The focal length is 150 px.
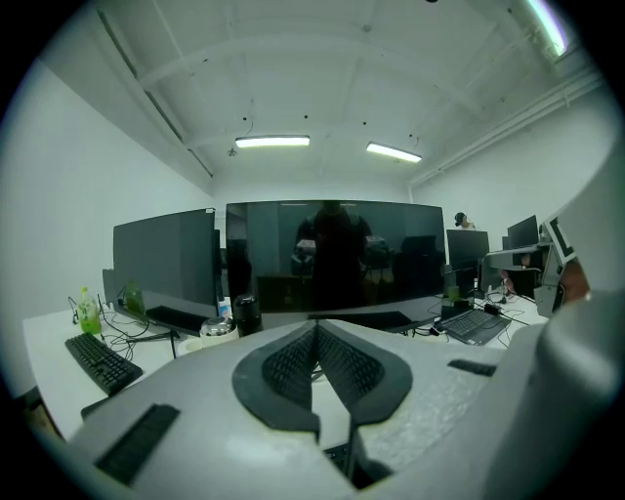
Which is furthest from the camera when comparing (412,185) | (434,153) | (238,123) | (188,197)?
(412,185)

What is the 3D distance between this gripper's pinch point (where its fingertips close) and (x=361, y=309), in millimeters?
274

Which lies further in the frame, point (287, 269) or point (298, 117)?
point (298, 117)

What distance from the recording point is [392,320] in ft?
1.147

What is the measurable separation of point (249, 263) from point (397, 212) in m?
0.386

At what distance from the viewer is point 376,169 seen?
11.136 ft

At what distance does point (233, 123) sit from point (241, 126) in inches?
6.07

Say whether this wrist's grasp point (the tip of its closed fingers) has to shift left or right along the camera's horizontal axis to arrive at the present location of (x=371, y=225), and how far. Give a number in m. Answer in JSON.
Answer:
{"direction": "right", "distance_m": 0.132}

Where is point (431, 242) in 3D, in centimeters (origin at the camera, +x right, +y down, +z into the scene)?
(33.7, -1.7, 35.8)

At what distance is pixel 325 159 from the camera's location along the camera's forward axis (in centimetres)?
297.1

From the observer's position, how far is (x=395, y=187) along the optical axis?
3.496 meters

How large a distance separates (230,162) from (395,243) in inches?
157.82

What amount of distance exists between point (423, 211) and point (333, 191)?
3275 millimetres

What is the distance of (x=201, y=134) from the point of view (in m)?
2.015

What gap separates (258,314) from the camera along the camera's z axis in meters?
0.320

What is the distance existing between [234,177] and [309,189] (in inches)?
74.57

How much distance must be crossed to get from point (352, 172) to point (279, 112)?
2164 millimetres

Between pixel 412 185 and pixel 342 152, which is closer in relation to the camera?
pixel 342 152

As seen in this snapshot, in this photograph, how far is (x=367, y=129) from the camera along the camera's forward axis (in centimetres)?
230.0

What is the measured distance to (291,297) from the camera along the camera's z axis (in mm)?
326

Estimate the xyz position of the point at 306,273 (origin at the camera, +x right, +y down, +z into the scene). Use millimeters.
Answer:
(-16, 57, 328)

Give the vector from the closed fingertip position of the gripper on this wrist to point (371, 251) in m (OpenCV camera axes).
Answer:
(0.132, -0.047, 0.230)

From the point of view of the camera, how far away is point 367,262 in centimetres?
33.9

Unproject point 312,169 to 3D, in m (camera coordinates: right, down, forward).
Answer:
(-0.007, -1.934, 3.350)

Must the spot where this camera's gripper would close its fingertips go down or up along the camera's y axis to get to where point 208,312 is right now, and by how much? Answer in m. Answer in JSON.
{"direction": "down", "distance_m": 0.119}

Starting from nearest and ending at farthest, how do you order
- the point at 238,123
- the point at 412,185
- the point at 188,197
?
the point at 238,123
the point at 188,197
the point at 412,185

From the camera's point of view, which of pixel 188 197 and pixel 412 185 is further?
pixel 412 185
